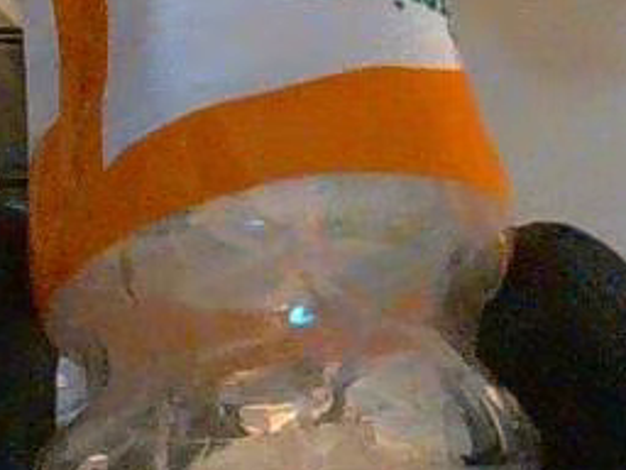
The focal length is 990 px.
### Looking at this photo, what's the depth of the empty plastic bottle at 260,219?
Somewhere near 73 millimeters.

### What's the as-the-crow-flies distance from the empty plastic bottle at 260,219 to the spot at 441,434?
20 millimeters

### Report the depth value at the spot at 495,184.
Close to 84 millimeters.

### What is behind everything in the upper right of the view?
There is a plain, blurry, greyish-beige background there.

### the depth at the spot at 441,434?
72 millimeters, roughly.

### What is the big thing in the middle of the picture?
It looks like a clear plastic bottle or container with a label around it.

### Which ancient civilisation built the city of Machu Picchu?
The Inca built Machu Picchu.

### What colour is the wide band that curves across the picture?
The band is orange.

